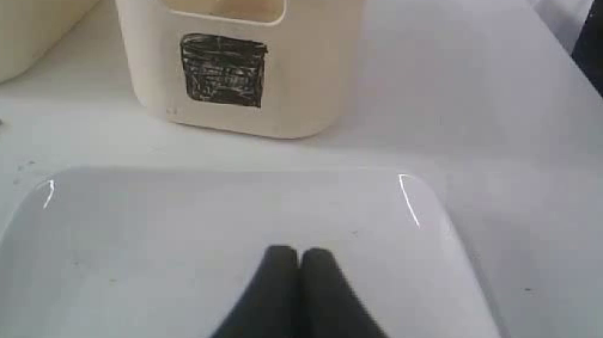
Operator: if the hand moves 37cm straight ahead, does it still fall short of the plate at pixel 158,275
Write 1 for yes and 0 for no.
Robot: 0
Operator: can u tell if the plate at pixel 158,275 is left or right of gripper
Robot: left
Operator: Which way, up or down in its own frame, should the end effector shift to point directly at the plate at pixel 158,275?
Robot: down
